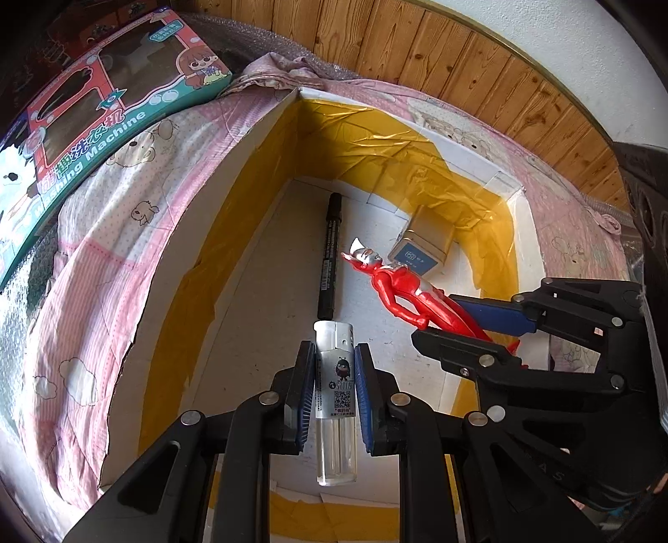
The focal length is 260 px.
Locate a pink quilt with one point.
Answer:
(105, 217)

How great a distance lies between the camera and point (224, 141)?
0.29m

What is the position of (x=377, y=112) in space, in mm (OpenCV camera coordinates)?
(35, -138, 172)

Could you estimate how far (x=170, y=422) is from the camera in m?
0.14

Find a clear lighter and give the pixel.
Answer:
(335, 397)

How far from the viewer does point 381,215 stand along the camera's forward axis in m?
0.28

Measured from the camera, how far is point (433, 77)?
0.36m

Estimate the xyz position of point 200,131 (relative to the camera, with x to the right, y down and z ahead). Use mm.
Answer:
(-182, -205, 269)

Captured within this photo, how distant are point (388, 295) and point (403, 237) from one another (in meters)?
0.11

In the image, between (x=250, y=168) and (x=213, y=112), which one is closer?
(x=250, y=168)

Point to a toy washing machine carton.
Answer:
(105, 109)

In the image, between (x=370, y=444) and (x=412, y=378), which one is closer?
(x=370, y=444)

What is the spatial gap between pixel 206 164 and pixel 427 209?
0.27 meters

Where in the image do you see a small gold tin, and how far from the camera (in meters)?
(426, 247), 0.217 meters

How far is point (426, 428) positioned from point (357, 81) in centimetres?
56.0

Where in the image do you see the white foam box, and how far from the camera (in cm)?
(259,138), 15.5 cm

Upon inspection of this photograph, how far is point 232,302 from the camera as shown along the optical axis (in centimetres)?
21.6

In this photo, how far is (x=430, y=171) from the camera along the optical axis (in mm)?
211

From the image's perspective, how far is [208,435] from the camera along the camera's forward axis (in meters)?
0.06

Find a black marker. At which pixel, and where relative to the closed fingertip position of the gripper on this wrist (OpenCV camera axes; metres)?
(330, 259), offset (-0.003, -0.056, 0.105)

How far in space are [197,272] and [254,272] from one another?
85 millimetres

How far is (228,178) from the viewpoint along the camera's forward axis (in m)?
0.14
